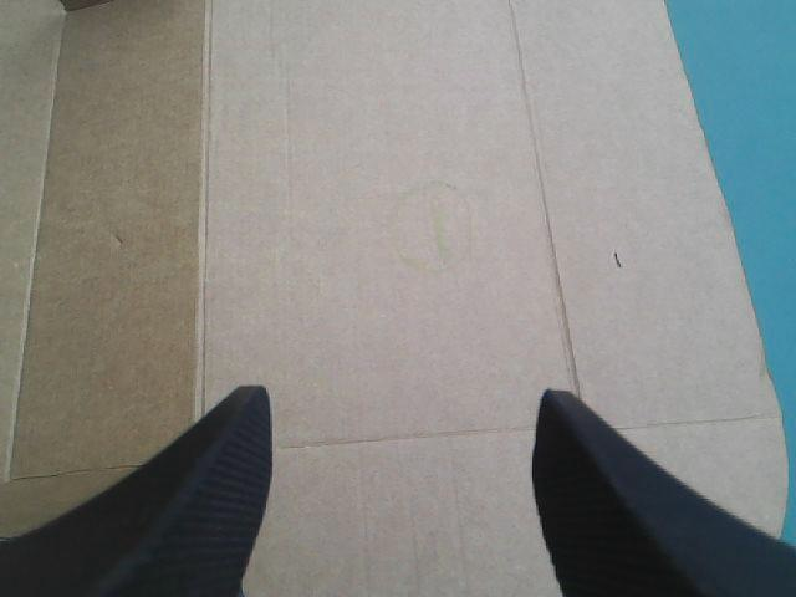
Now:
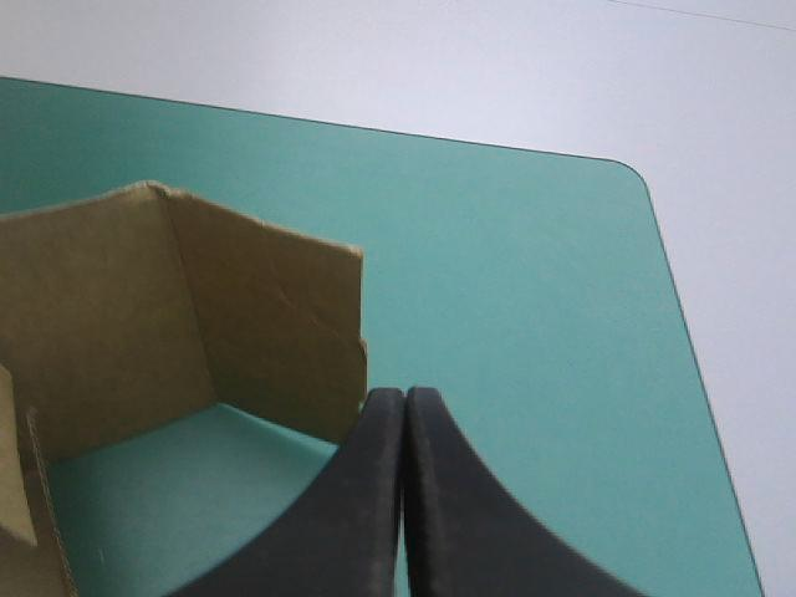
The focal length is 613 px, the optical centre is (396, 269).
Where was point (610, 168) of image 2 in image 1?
out of view
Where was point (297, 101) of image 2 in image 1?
out of view
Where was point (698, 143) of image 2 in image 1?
out of view
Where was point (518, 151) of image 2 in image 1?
out of view
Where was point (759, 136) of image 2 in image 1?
out of view
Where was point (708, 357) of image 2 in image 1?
out of view
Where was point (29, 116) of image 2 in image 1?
out of view
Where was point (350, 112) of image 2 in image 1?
out of view
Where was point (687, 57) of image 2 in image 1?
out of view
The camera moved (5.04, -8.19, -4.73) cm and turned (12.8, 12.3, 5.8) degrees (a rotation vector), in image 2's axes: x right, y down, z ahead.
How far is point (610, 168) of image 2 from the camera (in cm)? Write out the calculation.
In image 1: out of view, so can't triangulate
Depth ≈ 58.8 cm
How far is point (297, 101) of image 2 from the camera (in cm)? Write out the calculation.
In image 1: out of view, so can't triangulate
Depth ≈ 56.1 cm
